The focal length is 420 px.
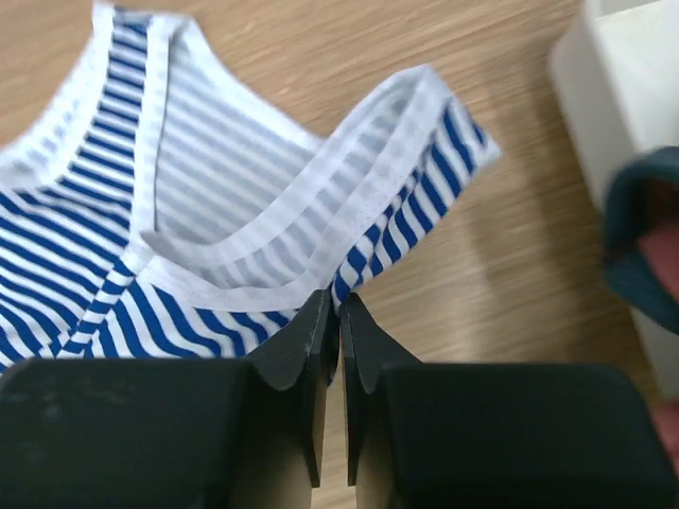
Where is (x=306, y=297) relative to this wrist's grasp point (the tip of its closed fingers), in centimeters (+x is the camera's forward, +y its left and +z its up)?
(4.6, 1.4, -0.2)

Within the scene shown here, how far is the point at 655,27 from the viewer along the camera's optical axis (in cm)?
18.6

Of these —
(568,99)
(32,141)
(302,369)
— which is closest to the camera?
(302,369)

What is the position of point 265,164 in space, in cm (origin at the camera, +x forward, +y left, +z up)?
(20.9, 3.8, 4.5)

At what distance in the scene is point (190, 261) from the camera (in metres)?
0.207

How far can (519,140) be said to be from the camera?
206 mm

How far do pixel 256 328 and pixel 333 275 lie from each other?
50 mm

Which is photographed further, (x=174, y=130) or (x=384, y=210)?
(x=174, y=130)

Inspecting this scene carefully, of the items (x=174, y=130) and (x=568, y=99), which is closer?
(x=568, y=99)

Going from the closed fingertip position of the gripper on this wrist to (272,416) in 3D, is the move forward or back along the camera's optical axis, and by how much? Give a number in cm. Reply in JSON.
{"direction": "back", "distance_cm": 9.9}

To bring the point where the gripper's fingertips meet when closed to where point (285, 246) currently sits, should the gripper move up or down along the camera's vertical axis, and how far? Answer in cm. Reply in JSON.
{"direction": "up", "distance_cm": 2.2}

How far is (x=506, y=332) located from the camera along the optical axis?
0.202 metres

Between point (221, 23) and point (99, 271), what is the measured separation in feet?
0.488

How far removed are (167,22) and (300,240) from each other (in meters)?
0.139

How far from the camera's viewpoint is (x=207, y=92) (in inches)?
8.49

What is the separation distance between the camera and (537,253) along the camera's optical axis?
0.202 meters

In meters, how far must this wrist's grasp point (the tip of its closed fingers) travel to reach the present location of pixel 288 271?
0.055

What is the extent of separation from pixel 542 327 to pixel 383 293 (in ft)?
0.258

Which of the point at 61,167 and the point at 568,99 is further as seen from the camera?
the point at 61,167

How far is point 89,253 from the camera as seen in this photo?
21.8cm

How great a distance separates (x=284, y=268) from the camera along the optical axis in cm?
19.9

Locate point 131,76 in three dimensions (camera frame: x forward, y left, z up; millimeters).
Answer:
(218, 111, 94)

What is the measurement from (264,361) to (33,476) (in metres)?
0.055

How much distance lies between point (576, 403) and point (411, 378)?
13 mm

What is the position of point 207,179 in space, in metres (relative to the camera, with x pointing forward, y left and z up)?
(0.212, 0.068, 0.038)

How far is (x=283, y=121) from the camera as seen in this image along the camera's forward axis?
21.0 cm

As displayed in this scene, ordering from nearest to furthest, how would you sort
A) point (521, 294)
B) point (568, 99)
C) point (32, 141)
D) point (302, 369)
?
1. point (302, 369)
2. point (568, 99)
3. point (521, 294)
4. point (32, 141)
